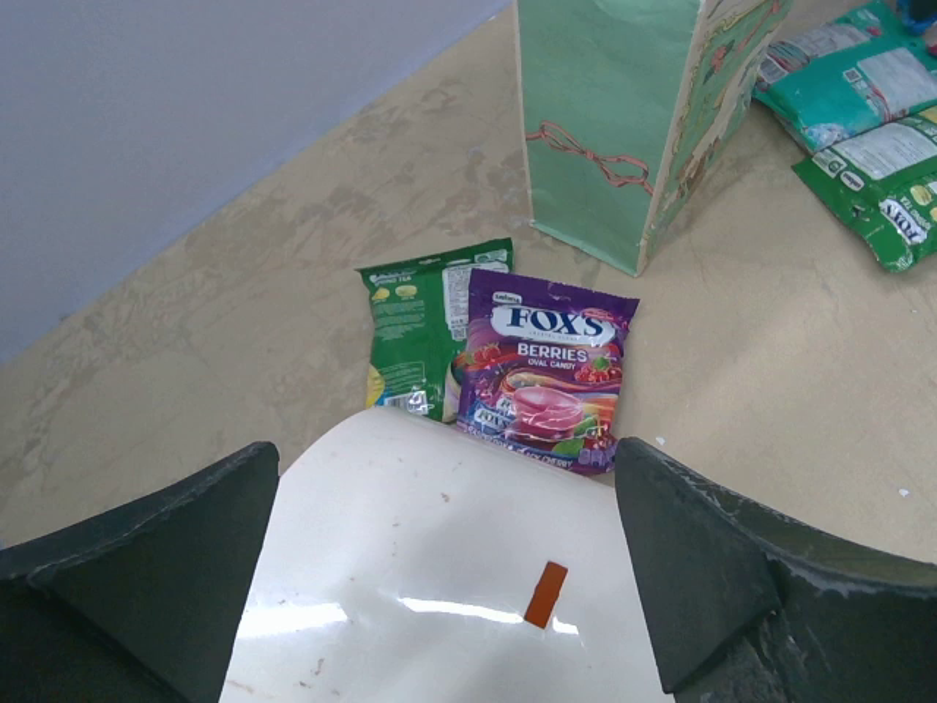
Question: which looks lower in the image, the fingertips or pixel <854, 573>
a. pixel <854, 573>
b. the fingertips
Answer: a.

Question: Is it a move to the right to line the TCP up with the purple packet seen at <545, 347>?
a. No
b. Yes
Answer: b.

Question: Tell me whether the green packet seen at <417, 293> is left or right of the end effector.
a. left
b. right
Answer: a.

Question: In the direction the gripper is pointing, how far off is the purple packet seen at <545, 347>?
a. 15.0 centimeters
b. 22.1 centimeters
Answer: b.

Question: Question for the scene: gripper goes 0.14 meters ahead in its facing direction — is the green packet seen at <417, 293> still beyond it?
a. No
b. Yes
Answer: b.

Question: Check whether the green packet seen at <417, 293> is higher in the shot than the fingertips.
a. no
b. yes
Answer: b.

